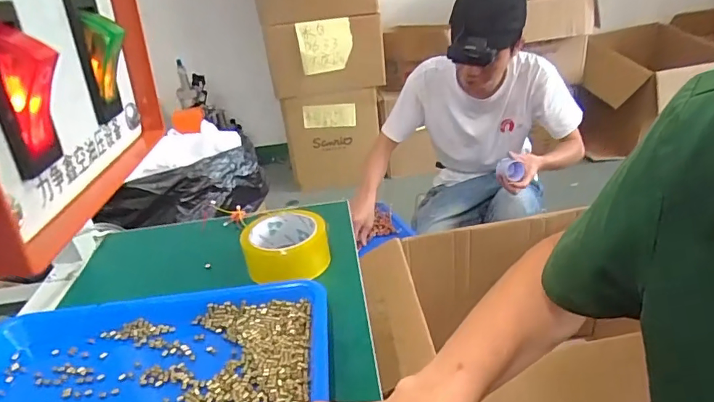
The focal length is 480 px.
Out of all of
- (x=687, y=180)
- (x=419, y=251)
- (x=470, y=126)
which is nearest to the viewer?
(x=687, y=180)

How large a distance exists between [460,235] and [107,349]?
804mm

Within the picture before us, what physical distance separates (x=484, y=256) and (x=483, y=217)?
25.3cm

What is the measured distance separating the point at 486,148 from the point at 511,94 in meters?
0.164

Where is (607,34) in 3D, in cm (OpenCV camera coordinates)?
(103.4, -68.2, 194.3)

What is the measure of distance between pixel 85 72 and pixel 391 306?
2.852ft

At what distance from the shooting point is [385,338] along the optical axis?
2.827ft

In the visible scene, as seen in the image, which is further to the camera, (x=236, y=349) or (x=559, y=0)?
(x=559, y=0)

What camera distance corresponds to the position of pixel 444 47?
7.394 ft

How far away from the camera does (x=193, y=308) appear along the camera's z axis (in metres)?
0.503

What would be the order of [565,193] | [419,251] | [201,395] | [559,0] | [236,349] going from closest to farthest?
[201,395], [236,349], [419,251], [559,0], [565,193]

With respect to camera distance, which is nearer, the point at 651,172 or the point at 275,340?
the point at 651,172

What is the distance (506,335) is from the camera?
13.88 inches

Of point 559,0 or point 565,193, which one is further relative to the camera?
point 565,193

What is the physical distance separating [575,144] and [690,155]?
1.132 m

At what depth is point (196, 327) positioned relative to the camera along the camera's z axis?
1.621 ft

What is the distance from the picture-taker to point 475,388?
0.320 metres

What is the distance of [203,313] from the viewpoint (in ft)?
1.643

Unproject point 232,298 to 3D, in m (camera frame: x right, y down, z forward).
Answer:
(-0.129, 0.103, 0.503)

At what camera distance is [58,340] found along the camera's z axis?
0.488 metres

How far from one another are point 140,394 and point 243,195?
528 millimetres

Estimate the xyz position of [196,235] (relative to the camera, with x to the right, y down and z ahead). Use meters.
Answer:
(-0.221, 0.049, 0.671)

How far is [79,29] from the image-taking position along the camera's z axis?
0.120 meters
